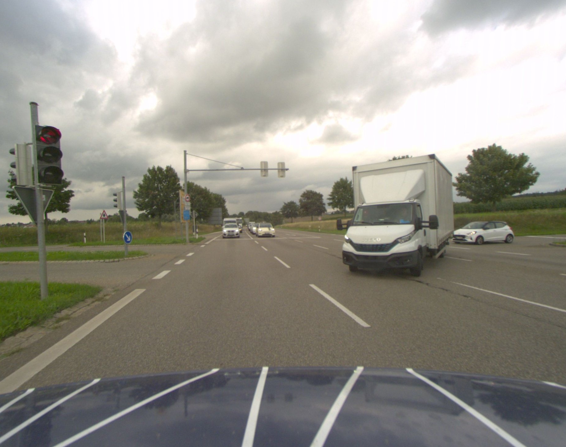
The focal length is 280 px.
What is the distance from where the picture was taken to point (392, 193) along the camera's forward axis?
371 inches

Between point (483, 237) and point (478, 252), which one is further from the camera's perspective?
point (483, 237)

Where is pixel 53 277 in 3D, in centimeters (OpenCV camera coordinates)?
(-764, 178, 882)

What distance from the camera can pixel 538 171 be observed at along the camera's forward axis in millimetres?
36543

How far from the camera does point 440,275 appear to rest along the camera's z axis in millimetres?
8784

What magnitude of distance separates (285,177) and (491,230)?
15.0 metres

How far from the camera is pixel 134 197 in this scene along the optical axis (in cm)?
4361

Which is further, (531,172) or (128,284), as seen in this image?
(531,172)

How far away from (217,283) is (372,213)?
606 centimetres

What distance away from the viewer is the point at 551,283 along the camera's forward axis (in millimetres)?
7593

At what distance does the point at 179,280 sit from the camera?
815cm

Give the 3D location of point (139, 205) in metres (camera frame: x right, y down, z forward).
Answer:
(-23.92, -2.88, 44.83)

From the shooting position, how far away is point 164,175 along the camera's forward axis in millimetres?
43535

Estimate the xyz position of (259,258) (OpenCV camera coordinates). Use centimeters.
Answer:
(-113, 164, 1291)

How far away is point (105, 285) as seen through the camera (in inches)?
297

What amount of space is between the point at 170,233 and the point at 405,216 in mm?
39267

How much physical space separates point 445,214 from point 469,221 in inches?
924

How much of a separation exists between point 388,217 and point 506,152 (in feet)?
126

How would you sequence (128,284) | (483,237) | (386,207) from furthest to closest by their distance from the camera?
(483,237) > (386,207) > (128,284)

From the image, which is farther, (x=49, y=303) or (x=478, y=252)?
(x=478, y=252)

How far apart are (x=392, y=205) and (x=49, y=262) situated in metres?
13.9

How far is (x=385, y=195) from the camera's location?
949 centimetres

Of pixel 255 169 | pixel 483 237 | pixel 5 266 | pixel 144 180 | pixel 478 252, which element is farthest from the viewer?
pixel 144 180
